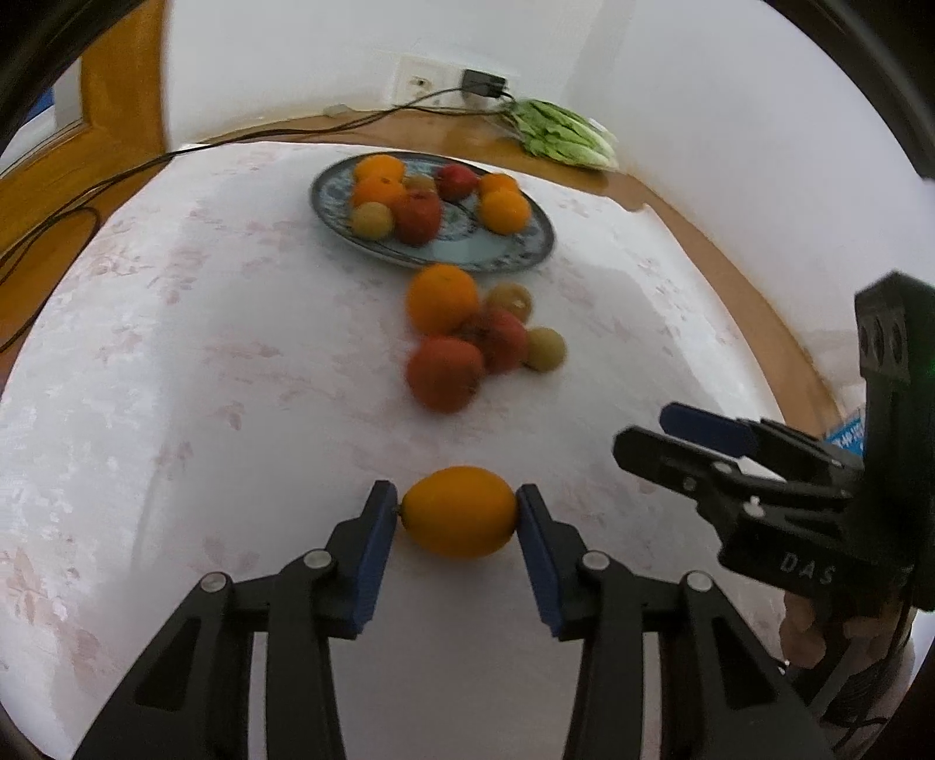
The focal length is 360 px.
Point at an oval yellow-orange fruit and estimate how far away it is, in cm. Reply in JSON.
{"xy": [459, 513], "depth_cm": 10.4}
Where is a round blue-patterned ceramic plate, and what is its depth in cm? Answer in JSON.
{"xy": [462, 244], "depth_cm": 22.1}
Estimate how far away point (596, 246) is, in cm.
28.7
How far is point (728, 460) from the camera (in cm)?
10.1
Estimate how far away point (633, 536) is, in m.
0.149
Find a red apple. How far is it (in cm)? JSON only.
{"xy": [456, 180], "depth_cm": 23.1}
